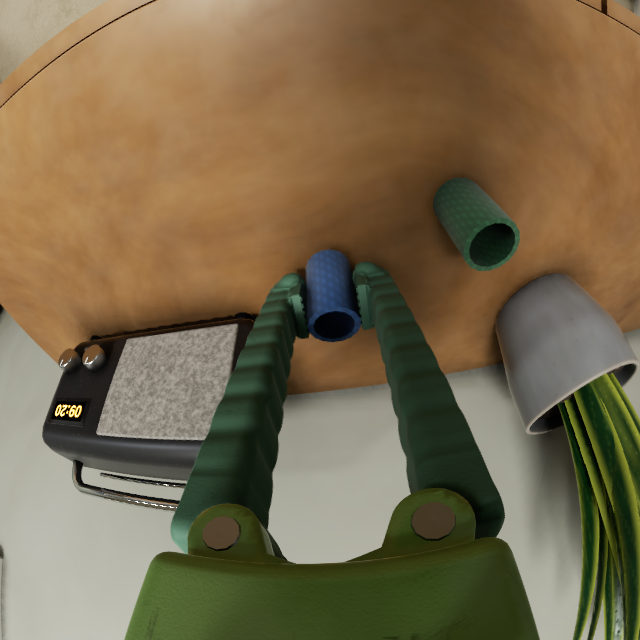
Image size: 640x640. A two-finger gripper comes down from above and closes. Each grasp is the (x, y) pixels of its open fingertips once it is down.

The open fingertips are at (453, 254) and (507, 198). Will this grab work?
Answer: Yes

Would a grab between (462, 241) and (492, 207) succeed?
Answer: No

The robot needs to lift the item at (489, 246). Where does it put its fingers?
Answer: [[441, 248], [506, 194]]

